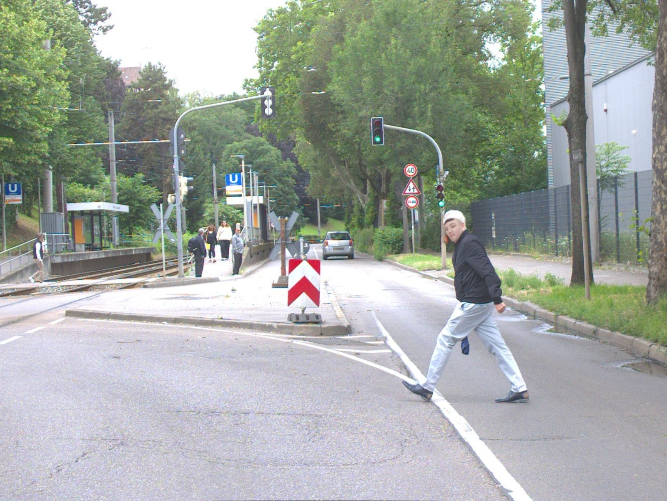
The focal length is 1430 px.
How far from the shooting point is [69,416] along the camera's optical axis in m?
11.8

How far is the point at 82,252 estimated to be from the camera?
6577 centimetres

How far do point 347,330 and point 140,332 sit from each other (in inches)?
122

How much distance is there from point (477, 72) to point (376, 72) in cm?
810

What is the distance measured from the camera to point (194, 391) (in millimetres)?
13684

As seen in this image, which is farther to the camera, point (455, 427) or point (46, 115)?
point (46, 115)

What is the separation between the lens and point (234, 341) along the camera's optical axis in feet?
65.0

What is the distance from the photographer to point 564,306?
2534 cm

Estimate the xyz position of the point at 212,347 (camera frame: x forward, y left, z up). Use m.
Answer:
(19.00, 1.61, -1.28)

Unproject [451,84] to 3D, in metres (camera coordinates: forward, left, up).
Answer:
(67.06, -5.55, 7.70)

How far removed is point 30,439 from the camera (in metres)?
10.4

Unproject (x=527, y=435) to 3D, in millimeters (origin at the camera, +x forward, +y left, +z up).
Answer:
(11040, -1498, -1413)

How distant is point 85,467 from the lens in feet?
30.5

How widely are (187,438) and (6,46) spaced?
162ft

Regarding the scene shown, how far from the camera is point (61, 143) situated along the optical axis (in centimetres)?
6886

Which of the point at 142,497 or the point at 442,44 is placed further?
the point at 442,44

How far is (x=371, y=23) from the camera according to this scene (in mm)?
74724

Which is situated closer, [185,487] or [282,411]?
[185,487]

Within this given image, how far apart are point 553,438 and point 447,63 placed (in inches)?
2244

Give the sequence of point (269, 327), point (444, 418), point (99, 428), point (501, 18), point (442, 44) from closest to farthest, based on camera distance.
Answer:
point (99, 428) < point (444, 418) < point (269, 327) < point (442, 44) < point (501, 18)

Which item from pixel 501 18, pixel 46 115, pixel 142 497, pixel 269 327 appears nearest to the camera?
pixel 142 497

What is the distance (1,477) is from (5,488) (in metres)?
0.49

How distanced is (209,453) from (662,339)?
9.35 metres
